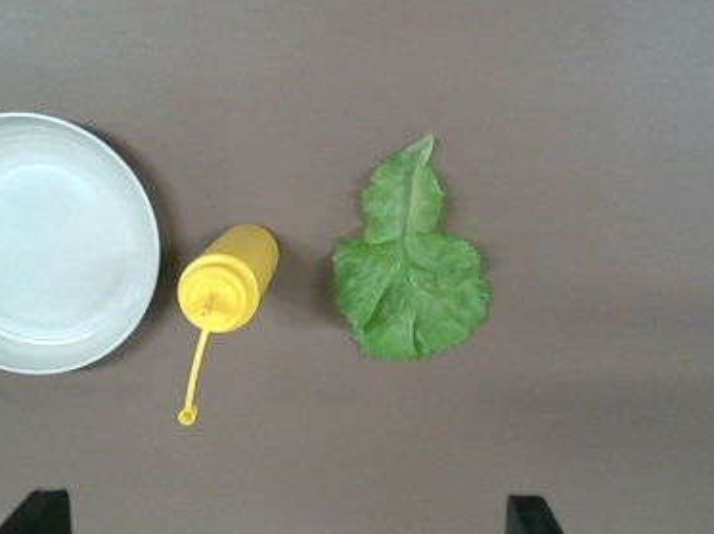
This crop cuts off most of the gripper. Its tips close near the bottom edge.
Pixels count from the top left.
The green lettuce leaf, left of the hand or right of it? Right.
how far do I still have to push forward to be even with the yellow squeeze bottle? Roughly 262 mm.
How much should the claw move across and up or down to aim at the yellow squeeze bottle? 52 mm left; 9 mm up.
